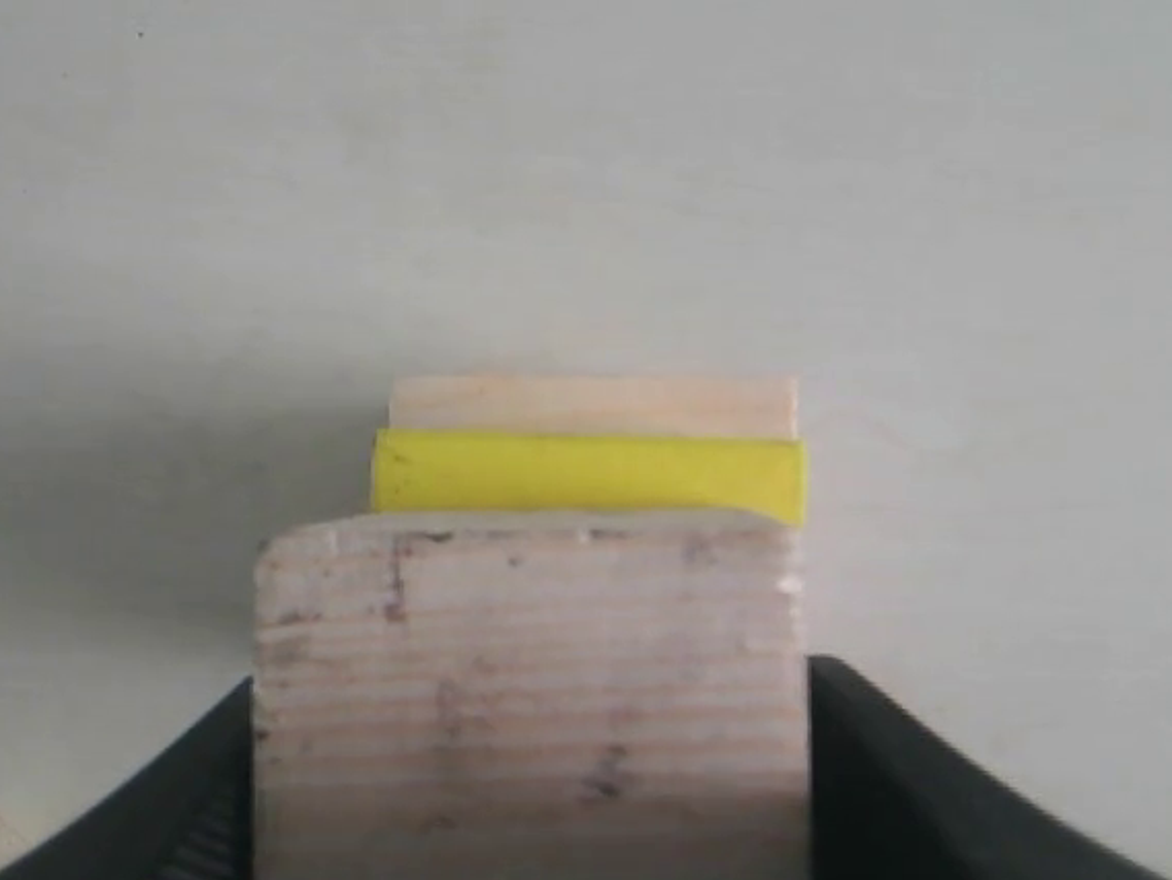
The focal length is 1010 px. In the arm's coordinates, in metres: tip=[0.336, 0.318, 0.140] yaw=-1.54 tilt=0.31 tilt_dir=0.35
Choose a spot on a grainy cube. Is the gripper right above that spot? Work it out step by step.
Grainy cube: at (530, 745)
Going straight down, the gripper lands at: (548, 740)
Gap right in the picture ≈ 0.000 m
Gap up in the picture ≈ 0.009 m
Picture right, in the arm's axes = (cos(yaw), sin(yaw)) = (cos(-1.54), sin(-1.54)) = (0.031, -1.000)
Picture up, in the arm's axes = (-sin(yaw), cos(yaw)) = (1.000, 0.031)
Move = gap right * picture right + gap up * picture up = 0.000 * (0.031, -1.000) + 0.009 * (1.000, 0.031) = (0.009, 0.000) m
Target = tip + move = (0.336, 0.318) + (0.009, 0.000) = (0.345, 0.318) m
Length of the move = sqrt(0.009^2 + 0.000^2) = 0.009 m
Lined up (within 0.02 m)? 0.009 < 0.02, so yes
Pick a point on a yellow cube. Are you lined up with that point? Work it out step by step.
Yellow cube: at (586, 470)
Going straight down, the gripper lands at: (548, 740)
Gap right in the picture ≈ 0.003 m
Gap up in the picture ≈ 0.030 m
Picture right, in the arm's axes = (cos(yaw), sin(yaw)) = (cos(-1.54), sin(-1.54)) = (0.031, -1.000)
Picture up, in the arm's axes = (-sin(yaw), cos(yaw)) = (1.000, 0.031)
Move = gap right * picture right + gap up * picture up = 0.003 * (0.031, -1.000) + 0.030 * (1.000, 0.031) = (0.030, -0.002) m
Target = tip + move = (0.336, 0.318) + (0.030, -0.002) = (0.366, 0.316) m
Length of the move = sqrt(0.030^2 + (-0.002)^2) = 0.030 m
Lined up (within 0.02 m)? 0.030 >= 0.02, so no
